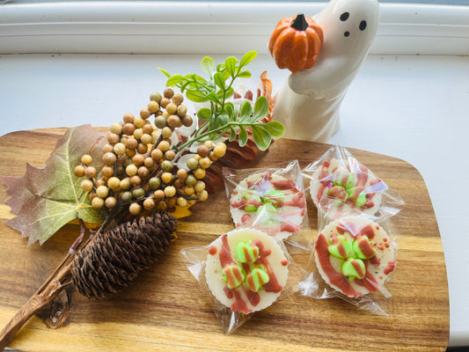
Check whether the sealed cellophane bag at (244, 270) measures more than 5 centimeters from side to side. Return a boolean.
true
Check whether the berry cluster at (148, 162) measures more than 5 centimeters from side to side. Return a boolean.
true
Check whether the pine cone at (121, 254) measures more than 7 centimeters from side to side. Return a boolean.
false
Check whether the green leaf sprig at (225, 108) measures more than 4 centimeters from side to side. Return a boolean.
true
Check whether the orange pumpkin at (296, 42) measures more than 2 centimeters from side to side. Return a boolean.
true
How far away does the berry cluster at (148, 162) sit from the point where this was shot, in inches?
17.6 inches
